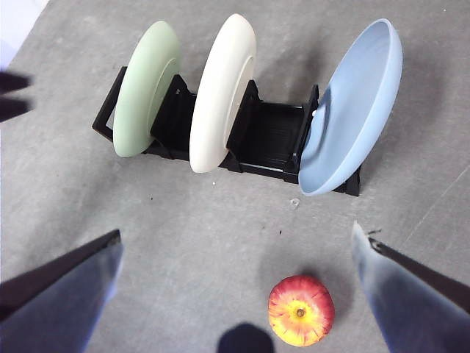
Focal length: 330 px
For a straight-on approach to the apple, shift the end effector 0.062 m right and 0.177 m down.
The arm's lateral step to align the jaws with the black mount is 0.042 m right.
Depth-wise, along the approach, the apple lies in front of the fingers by 0.152 m.
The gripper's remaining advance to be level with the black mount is 0.363 m.
